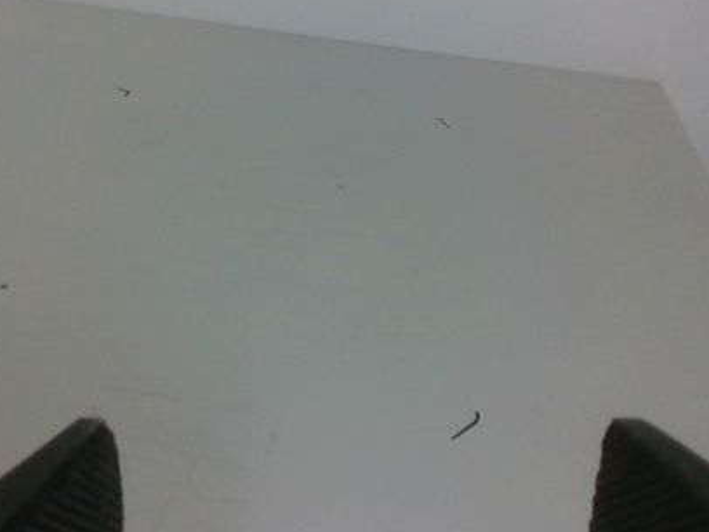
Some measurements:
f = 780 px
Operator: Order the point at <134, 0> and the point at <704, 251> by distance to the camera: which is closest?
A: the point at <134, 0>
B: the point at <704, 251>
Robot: B
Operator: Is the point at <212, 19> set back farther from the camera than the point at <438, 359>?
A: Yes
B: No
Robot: A
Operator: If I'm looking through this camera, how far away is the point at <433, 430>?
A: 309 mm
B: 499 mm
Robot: A
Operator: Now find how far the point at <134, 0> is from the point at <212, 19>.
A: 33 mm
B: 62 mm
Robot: B
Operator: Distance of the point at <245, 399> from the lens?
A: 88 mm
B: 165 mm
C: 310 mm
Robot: C
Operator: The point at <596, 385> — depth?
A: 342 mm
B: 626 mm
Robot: A
